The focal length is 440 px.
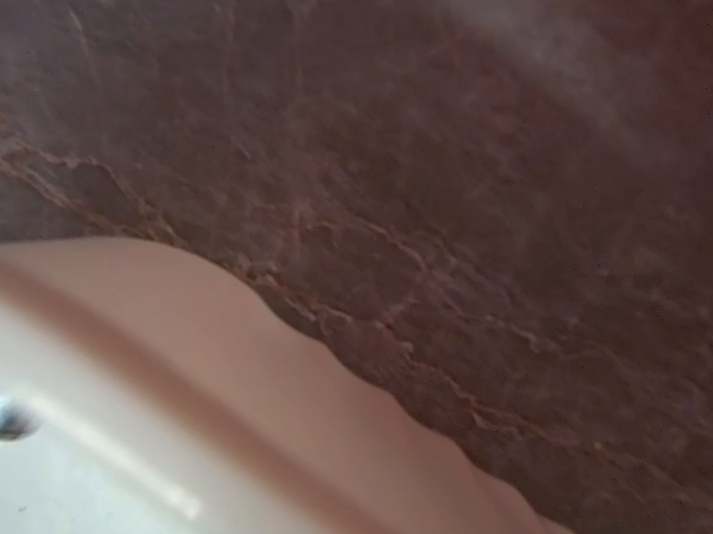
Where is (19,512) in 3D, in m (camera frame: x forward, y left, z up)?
(0.095, 0.076, -0.052)

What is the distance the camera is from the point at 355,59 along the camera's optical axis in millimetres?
85

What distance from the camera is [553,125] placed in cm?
8.8

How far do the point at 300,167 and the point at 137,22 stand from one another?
41 mm

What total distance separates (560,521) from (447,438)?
32 mm

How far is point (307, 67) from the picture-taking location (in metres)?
0.085

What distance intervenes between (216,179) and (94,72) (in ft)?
0.100

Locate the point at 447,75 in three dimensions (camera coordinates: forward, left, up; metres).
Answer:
(0.086, -0.018, 0.035)

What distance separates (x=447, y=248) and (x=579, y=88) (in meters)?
0.038

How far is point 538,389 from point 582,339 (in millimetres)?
14

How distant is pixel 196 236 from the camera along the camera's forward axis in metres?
0.089

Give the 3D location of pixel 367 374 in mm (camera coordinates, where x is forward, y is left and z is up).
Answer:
(95, -2, -22)

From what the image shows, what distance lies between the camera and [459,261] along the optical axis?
92 mm

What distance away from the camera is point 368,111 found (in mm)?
87

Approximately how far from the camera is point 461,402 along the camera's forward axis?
3.82 inches

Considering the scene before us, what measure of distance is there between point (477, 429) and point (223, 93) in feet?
0.279

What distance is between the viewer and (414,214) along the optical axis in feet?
0.296

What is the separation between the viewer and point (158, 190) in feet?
0.288
